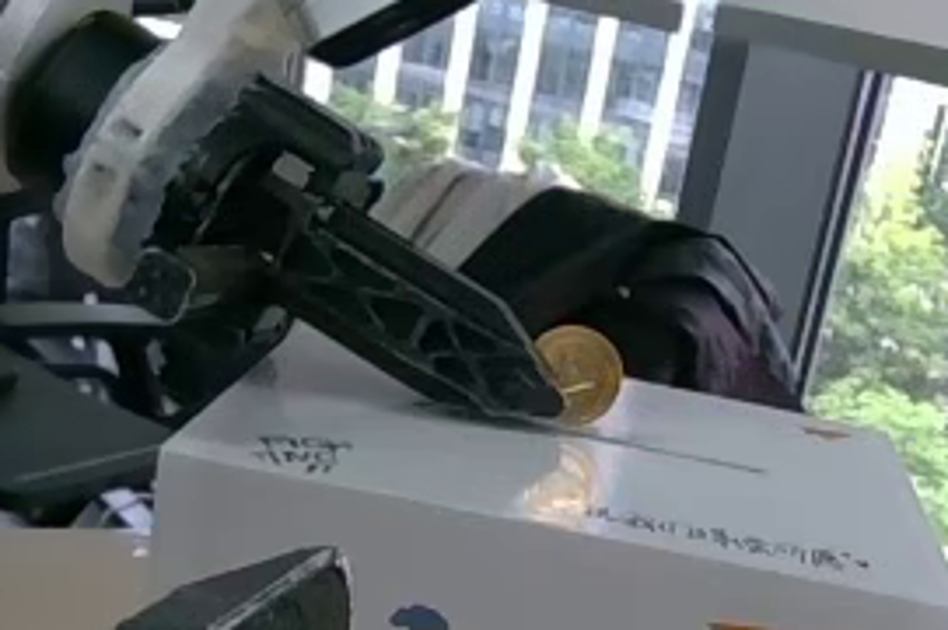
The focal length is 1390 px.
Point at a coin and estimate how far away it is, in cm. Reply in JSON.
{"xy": [578, 351], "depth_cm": 35.0}
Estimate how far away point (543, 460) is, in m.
0.320
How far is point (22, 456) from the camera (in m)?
0.840
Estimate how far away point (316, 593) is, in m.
0.095
